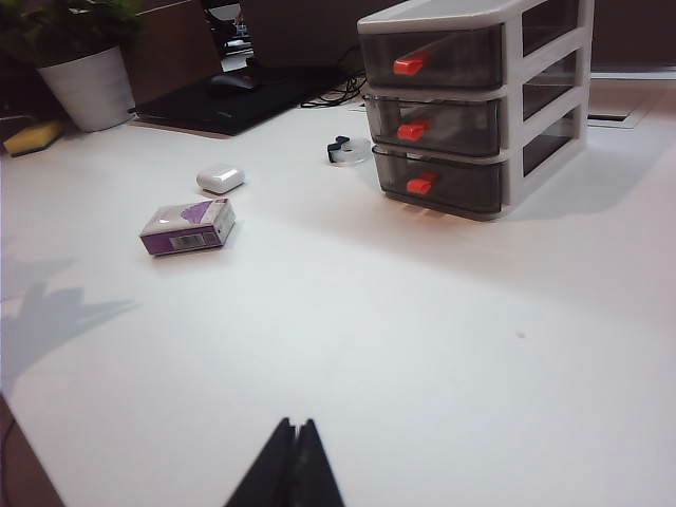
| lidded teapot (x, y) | can't see any lidded teapot |
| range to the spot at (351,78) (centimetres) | 89 |
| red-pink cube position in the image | no red-pink cube visible |
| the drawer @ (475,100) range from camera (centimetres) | 35 |
